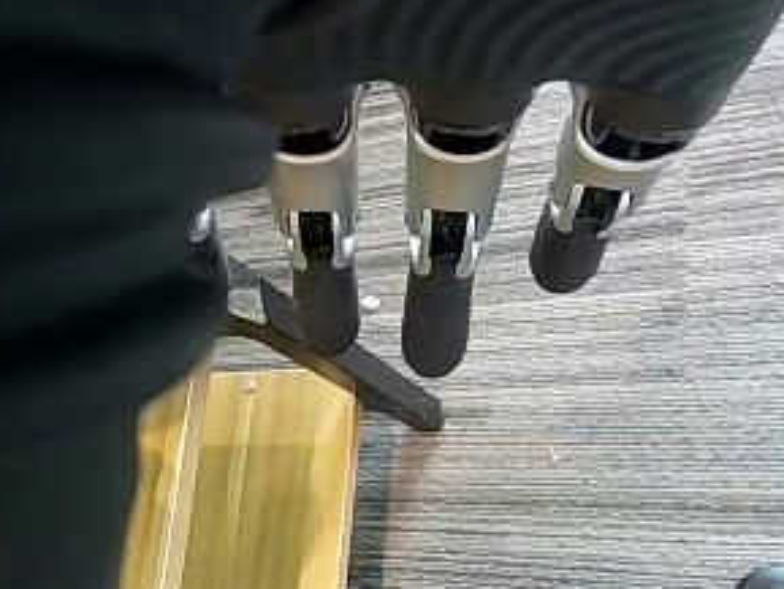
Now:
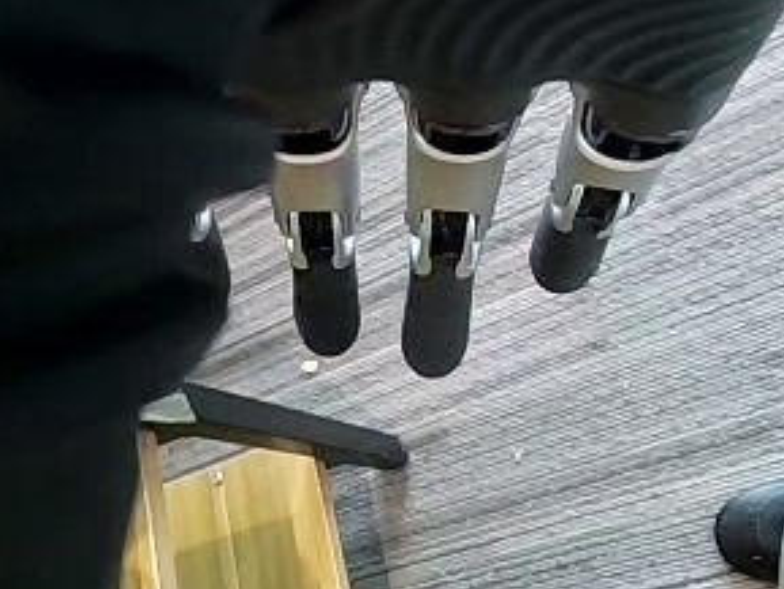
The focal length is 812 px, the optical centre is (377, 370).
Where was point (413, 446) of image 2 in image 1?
[451, 415]
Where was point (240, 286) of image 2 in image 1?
hidden
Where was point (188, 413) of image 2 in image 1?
[259, 313]
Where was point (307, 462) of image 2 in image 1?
[347, 398]
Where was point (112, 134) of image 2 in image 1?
on the gripper
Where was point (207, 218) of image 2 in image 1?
on the gripper
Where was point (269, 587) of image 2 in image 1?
[271, 510]
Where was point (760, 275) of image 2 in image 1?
out of view
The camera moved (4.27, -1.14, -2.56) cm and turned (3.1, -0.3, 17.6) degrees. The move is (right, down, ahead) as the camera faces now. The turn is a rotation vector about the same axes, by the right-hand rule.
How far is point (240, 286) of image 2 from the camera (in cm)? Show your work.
Match in image 1: hidden, so can't triangulate
Estimated depth ≈ 77.0 cm
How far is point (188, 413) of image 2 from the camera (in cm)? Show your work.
Match in image 1: (259, 313)
Lens distortion: small
With the camera's turn undone = (259, 313) rotated by (-3.1, 0.3, -17.6) degrees = (258, 394)
Disparity in x = 258 − 188 = 70 px
Pixels from centre = 258 − 377 = -119 px
Depth = (focal length × move right − pixels from centre × move ahead) ÷ disparity = (812 × 4.27 − (-119) × (-2.56)) ÷ 70 = (3467.24 − 304.64) ÷ 70 = 3162.6 ÷ 70 = 45.2 cm
